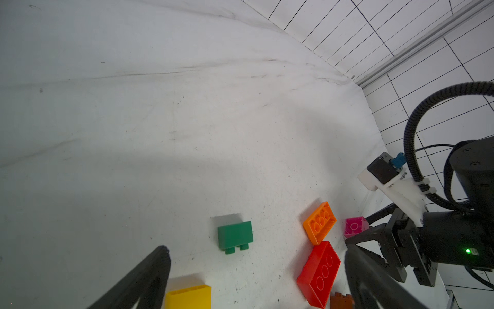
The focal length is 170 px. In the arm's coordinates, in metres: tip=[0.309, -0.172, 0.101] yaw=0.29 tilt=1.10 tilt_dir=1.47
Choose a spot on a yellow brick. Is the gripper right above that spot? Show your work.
Yellow brick: pixel (193, 297)
Going straight down, the gripper lands at: (198, 254)
Error right in the picture ≈ -0.005 m
Error up in the picture ≈ -0.027 m
Picture right, in the arm's axes = (cos(yaw), sin(yaw)) = (cos(0.29), sin(0.29)) = (0.958, 0.286)
Picture up, in the arm's axes = (-sin(yaw), cos(yaw)) = (-0.286, 0.958)
Move = error right * picture right + error up * picture up = -0.005 * (0.958, 0.286) + (-0.027) * (-0.286, 0.958) = (0.003, -0.027) m
New position = tip + move = (0.309, -0.172) + (0.003, -0.027) = (0.312, -0.199) m
Distance to move = sqrt(0.003^2 + (-0.027)^2) = 0.027 m
Lined up (within 0.02 m)? 0.027 >= 0.02, so no
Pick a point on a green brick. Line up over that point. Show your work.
Green brick: pixel (234, 234)
Going straight down, the gripper lands at: (198, 254)
Error right in the picture ≈ 0.027 m
Error up in the picture ≈ 0.017 m
Picture right, in the arm's axes = (cos(yaw), sin(yaw)) = (cos(0.29), sin(0.29)) = (0.958, 0.286)
Picture up, in the arm's axes = (-sin(yaw), cos(yaw)) = (-0.286, 0.958)
Move = error right * picture right + error up * picture up = 0.027 * (0.958, 0.286) + 0.017 * (-0.286, 0.958) = (0.021, 0.024) m
New position = tip + move = (0.309, -0.172) + (0.021, 0.024) = (0.330, -0.148) m
Distance to move = sqrt(0.021^2 + 0.024^2) = 0.032 m
Lined up before moving (within 0.02 m)? 0.032 >= 0.02, so no
